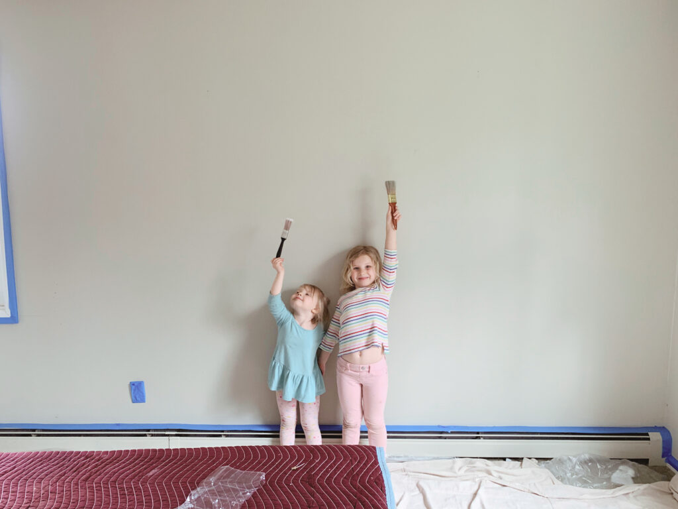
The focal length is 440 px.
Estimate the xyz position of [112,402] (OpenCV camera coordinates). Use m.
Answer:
(-1.07, 0.70, 2.09)

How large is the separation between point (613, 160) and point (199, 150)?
1.77 meters

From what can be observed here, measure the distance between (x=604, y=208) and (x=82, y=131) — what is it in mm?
2298

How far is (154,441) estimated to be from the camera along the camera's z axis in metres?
2.07

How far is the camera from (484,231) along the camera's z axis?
1922mm

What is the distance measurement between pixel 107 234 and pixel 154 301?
1.21 feet

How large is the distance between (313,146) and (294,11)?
55 centimetres

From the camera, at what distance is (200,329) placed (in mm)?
2031

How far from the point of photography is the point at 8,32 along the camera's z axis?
6.30ft

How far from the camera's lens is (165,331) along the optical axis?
6.69 ft

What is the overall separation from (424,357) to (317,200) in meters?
0.85

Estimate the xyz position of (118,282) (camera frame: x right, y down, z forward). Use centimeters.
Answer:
(-101, 13, 203)

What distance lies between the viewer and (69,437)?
2.10 meters

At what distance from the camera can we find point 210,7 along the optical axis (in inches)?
73.0

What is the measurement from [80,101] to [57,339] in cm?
109

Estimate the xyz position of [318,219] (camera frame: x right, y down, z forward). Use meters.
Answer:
(-0.09, -0.16, 1.94)

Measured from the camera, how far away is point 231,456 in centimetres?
146

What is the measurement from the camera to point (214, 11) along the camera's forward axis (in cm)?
186
